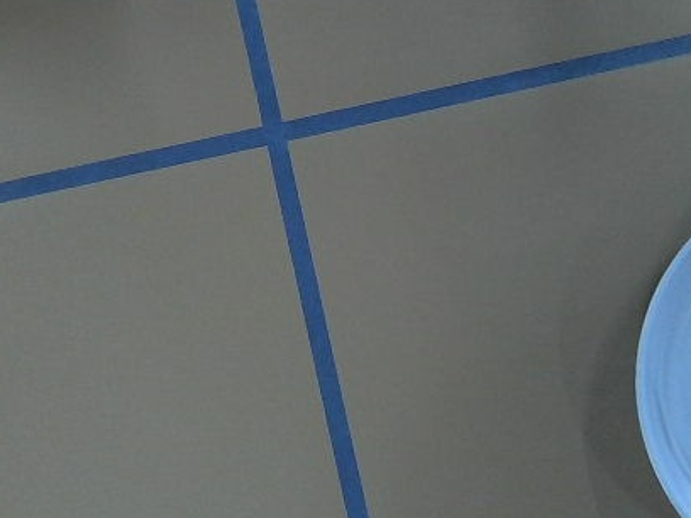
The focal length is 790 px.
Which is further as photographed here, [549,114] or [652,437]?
[549,114]

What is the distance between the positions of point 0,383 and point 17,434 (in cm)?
2.5

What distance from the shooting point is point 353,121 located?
38.4cm

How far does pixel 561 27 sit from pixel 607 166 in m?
0.07

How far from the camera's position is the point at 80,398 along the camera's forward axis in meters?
0.37

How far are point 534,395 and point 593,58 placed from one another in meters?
0.17

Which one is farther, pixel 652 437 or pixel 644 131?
pixel 644 131

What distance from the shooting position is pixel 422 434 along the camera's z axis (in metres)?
0.38

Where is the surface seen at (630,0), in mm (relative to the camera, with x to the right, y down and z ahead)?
(142, -128, 392)

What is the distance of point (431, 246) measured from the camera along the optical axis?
1.256ft

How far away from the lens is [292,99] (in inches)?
15.10

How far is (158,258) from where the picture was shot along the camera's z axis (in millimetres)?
378

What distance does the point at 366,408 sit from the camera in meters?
0.38

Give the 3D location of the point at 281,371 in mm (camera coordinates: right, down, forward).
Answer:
(-30, 54, 378)

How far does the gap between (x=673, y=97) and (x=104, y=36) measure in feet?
0.92

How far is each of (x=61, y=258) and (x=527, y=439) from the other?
0.24m

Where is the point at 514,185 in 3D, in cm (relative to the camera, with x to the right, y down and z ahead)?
(8.2, -3.6, 38.6)

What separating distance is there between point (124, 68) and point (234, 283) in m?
0.12

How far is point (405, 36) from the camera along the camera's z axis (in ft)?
1.27

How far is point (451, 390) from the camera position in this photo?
380 millimetres

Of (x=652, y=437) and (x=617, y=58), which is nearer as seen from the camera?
(x=652, y=437)
